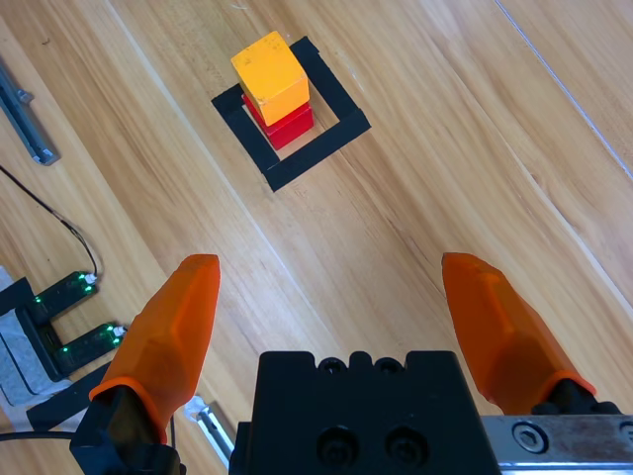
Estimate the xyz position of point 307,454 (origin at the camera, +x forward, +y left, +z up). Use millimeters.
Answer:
(64, 2, -35)

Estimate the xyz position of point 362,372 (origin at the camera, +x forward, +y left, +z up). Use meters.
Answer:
(0.079, -0.009, -0.026)

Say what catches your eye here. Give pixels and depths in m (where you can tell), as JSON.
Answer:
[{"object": "tape rectangle", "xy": [331, 141], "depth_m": 0.338}, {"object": "black cable", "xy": [68, 226]}]

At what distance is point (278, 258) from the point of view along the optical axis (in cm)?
33.5

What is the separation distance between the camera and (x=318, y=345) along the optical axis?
0.329 meters

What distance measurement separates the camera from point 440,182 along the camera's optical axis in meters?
0.331

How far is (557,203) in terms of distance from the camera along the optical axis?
1.066 feet

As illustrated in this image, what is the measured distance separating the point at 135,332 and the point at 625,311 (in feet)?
1.230

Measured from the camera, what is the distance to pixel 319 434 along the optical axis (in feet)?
0.219

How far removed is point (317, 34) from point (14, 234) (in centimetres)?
32.8

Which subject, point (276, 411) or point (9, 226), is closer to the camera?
point (276, 411)

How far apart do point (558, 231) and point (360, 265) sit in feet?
0.554

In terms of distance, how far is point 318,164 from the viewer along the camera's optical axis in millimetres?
338

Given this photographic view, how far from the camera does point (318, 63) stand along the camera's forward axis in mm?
343

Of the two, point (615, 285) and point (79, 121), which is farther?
point (79, 121)

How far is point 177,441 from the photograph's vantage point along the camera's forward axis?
0.329 metres

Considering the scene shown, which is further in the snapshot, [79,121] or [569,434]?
[79,121]

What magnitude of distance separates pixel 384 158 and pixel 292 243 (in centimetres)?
10.8
